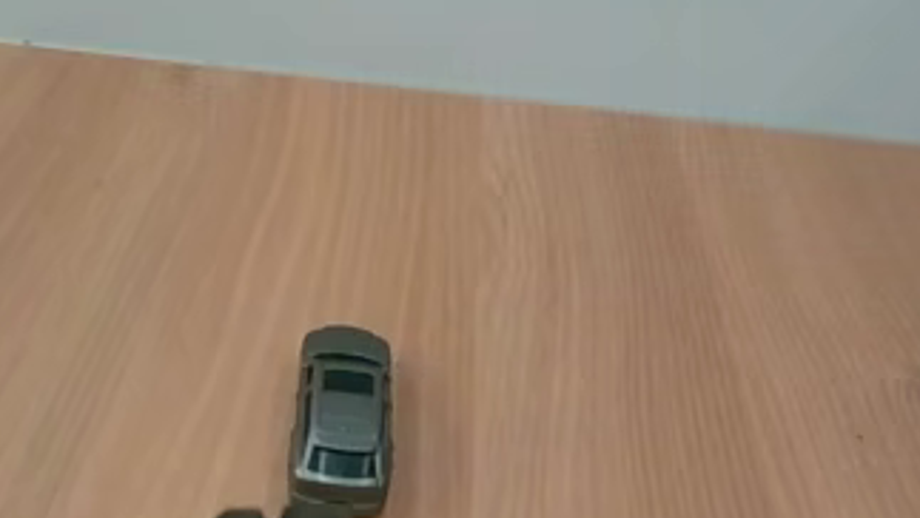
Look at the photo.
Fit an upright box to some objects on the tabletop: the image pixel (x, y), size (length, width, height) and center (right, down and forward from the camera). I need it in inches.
gray toy car: [340, 436], [2.3, 1.0, 0.9], [-1.3, 1.8, 11.7] in

